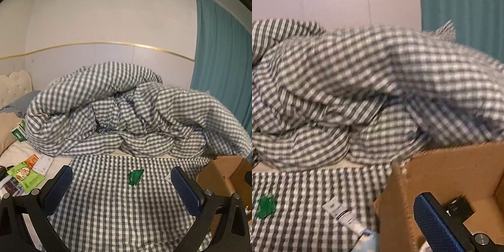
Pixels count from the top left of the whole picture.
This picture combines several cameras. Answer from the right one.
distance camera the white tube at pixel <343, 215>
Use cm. 39.7
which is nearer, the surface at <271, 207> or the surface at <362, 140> surface at <271, 207>
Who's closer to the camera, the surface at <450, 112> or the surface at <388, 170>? surface at <450, 112>
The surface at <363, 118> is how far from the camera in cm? 48.3
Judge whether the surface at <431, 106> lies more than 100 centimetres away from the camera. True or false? False.
